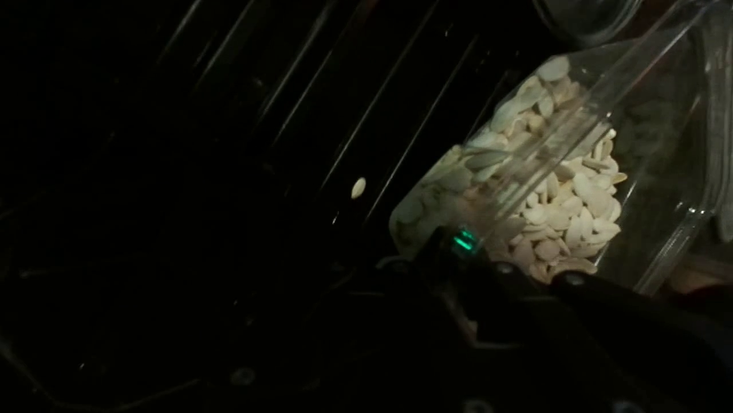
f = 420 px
point (563, 32) distance from viewpoint	37.1 centimetres.
point (617, 23) z distance from camera	39.5 centimetres.
